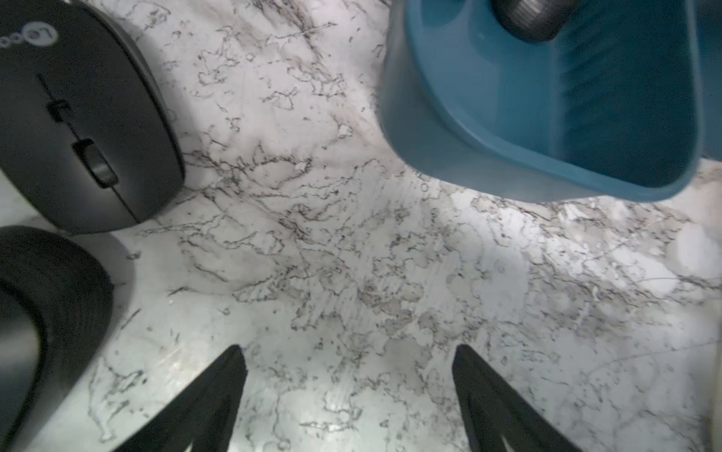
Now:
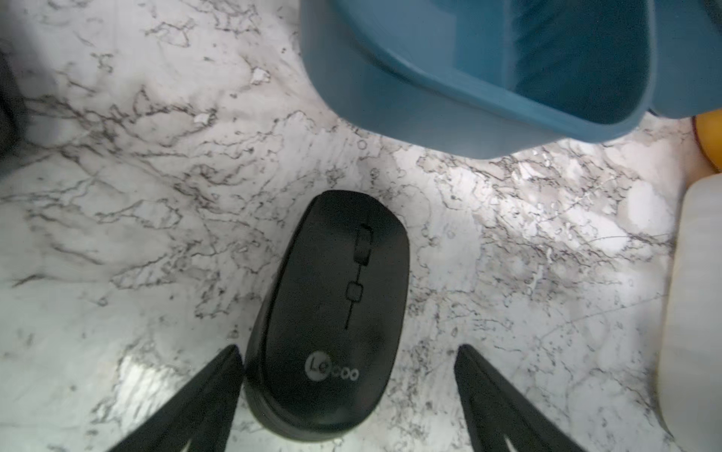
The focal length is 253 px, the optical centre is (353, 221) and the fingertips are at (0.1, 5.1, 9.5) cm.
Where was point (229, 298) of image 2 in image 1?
[316, 314]
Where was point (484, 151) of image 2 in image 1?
[533, 198]
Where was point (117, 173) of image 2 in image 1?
[240, 209]
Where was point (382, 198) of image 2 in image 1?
[441, 234]
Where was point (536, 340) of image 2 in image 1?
[582, 375]
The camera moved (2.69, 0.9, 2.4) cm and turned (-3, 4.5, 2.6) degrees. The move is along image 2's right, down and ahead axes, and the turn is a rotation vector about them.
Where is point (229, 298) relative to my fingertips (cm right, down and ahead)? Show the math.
Same point in image 1: (316, 314)
Lens distortion: small
Corrected for the turn = (316, 314) rotated by (3, -4.5, -2.6) degrees = (300, 302)
Parallax in x = 300 - 229 = 71 px
Pixels from centre = 300 - 353 = -53 px
Depth = (focal length · move right - pixels from centre · move ahead) / parallax = (253 · 2.69 - (-53) · 2.4) / 71 = (680.57 - (-127.2)) / 71 = 807.77 / 71 = 11.4 cm
Right of the camera ≈ -5.6 cm
Down from the camera ≈ 3.2 cm
Offset = (right, down, depth) - fingertips = (-5.6, 3.2, 11.4) - (0.1, 5.1, 9.5) = (-5.7, -1.9, 1.9) cm
Between the fingers? no
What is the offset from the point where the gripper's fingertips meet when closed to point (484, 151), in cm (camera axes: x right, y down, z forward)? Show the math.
Same point in image 1: (533, 198)
Lens distortion: small, but non-square pixels can throw off triangulation
Depth ≈ 13.5 cm
Right of the camera ≈ 7.0 cm
Down from the camera ≈ -3.4 cm
Offset = (right, down, depth) - fingertips = (7.0, -3.4, 13.5) - (0.1, 5.1, 9.5) = (6.9, -8.5, 4.0) cm
Between the fingers? no
